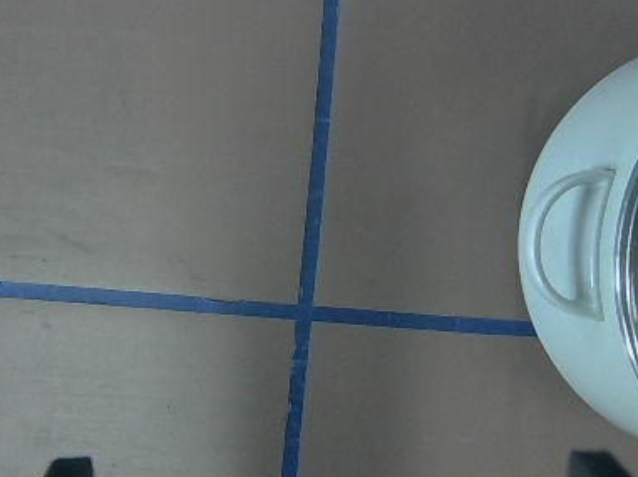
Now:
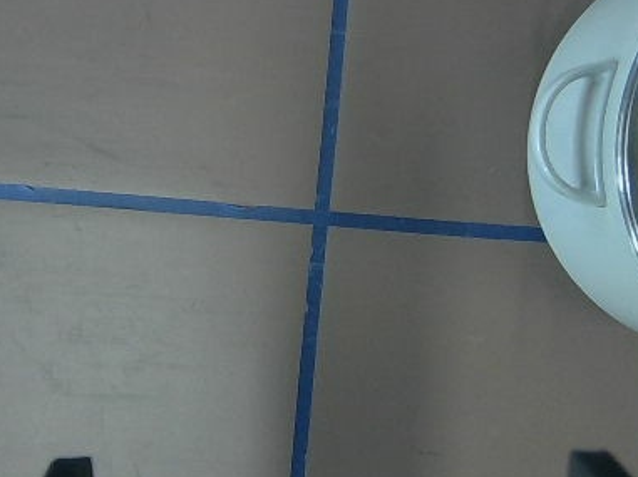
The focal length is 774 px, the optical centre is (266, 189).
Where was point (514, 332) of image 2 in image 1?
[506, 431]
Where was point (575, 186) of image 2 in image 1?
[570, 299]
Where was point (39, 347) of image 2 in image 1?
[4, 451]
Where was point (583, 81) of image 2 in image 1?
[579, 189]
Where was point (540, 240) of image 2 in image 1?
[531, 335]
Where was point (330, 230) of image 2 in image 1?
[314, 325]
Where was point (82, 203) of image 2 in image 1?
[52, 298]
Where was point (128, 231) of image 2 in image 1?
[100, 328]
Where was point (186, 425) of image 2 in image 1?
out of view
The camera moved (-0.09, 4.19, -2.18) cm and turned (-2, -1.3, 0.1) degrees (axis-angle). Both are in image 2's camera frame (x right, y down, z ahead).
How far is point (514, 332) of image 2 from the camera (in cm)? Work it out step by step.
Match in image 1: (506, 431)
Lens distortion: small
With the camera's turn undone = (506, 431) rotated by (2, 1.3, -0.1) degrees = (523, 403)
Shift in y = 403 - 332 = 71 px
Pixels from centre = 403 - 189 = 214 px
Depth = (focal length × move down - pixels from centre × move ahead) / shift = (774 × 4.19 - 214 × (-2.18)) / 71 = (3243.06 - (-466.52)) / 71 = 3709.58 / 71 = 52.2 cm
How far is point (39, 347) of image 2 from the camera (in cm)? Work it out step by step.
Match in image 1: (4, 451)
Lens distortion: small
With the camera's turn undone = (4, 451) rotated by (2, 1.3, -0.1) degrees = (27, 420)
Shift in y = 420 - 347 = 73 px
Pixels from centre = 420 - 189 = 231 px
Depth = (focal length × move down - pixels from centre × move ahead) / shift = (774 × 4.19 - 231 × (-2.18)) / 73 = (3243.06 - (-503.58)) / 73 = 3746.64 / 73 = 51.3 cm
